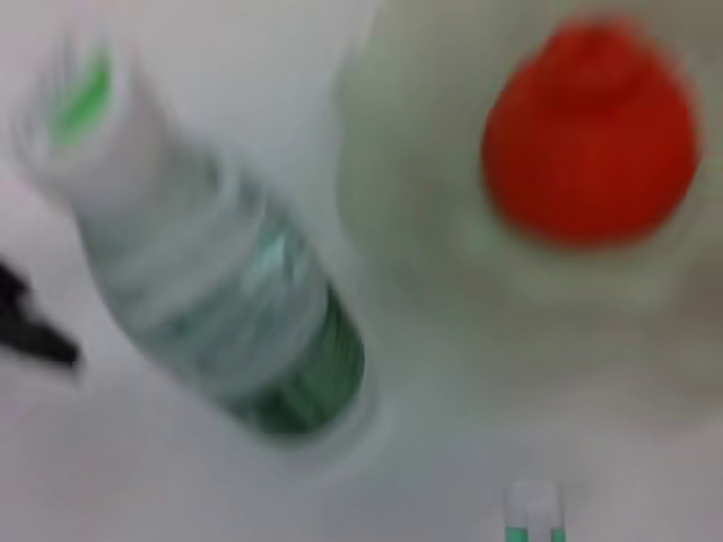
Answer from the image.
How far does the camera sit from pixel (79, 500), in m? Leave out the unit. 0.309
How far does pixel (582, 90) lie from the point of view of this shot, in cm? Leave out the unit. 24.9
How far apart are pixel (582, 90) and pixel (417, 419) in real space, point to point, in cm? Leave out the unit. 14.5
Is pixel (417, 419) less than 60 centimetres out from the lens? Yes.
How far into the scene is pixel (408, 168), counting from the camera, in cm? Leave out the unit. 31.2
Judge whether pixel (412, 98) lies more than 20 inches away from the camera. No.
